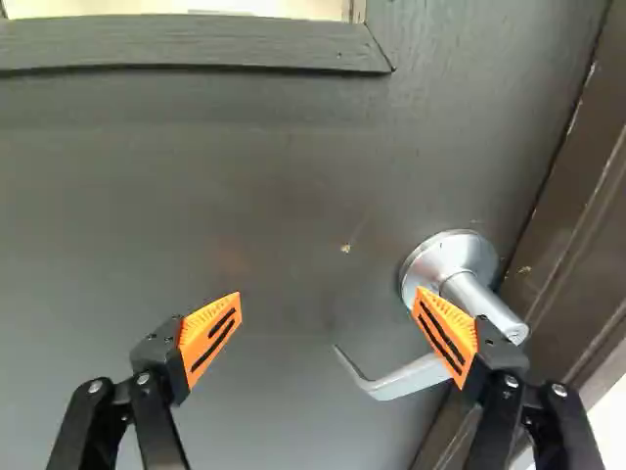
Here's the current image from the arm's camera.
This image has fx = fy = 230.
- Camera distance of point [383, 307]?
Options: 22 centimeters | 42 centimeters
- 22 centimeters
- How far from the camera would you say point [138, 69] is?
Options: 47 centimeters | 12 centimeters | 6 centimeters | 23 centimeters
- 12 centimeters
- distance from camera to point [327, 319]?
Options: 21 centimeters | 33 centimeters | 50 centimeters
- 21 centimeters
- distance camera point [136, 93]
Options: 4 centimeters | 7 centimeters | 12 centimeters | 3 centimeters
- 12 centimeters
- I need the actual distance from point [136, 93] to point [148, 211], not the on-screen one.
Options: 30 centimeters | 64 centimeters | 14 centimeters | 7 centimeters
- 7 centimeters
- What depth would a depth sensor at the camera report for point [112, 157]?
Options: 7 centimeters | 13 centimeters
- 13 centimeters
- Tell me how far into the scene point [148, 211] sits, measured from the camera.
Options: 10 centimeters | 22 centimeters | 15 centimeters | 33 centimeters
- 15 centimeters
